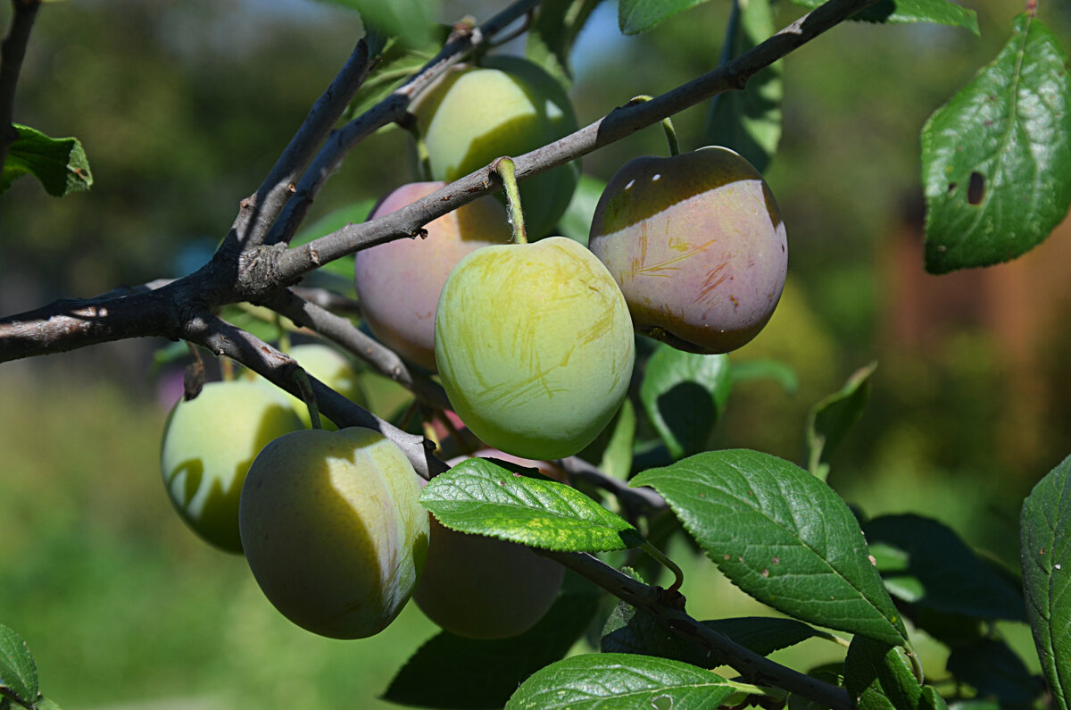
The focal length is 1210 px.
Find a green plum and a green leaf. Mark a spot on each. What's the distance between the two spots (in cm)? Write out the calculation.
Green plum: at (534, 346), depth ≈ 23.4 cm
Green leaf: at (780, 538), depth ≈ 24.0 cm
Offset across the image ≈ 6.1 cm
Depth offset = 24.0 − 23.4 = 0.6 cm
Total distance = √(offset across the image² + depth offset²) = √(6.1² + 0.6²) = 6.1 cm
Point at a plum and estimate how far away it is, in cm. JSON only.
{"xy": [693, 248], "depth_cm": 25.8}
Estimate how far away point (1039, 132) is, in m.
0.303
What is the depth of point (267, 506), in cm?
24.9
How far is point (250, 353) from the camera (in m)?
0.257
